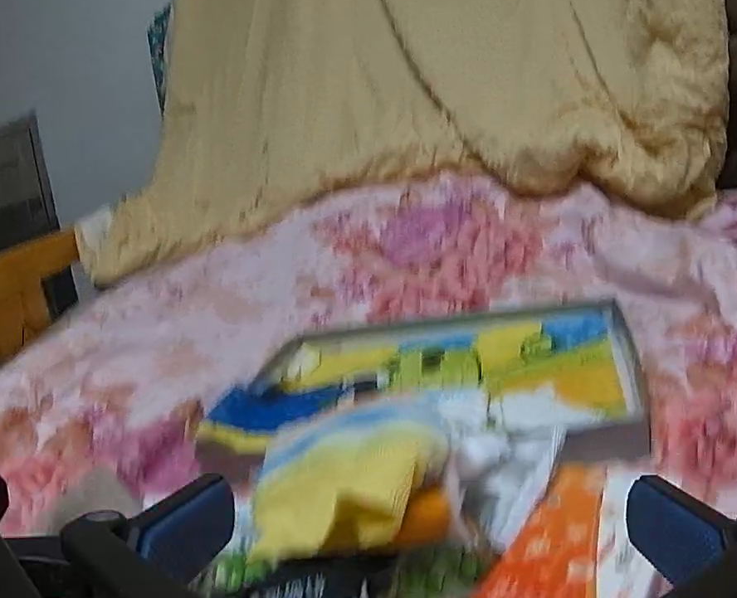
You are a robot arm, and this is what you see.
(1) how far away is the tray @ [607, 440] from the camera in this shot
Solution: About 14.8 inches.
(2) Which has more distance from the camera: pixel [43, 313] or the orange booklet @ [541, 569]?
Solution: Pixel [43, 313].
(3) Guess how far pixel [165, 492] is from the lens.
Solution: About 18.4 inches.
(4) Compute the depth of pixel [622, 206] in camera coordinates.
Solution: About 30.3 inches.
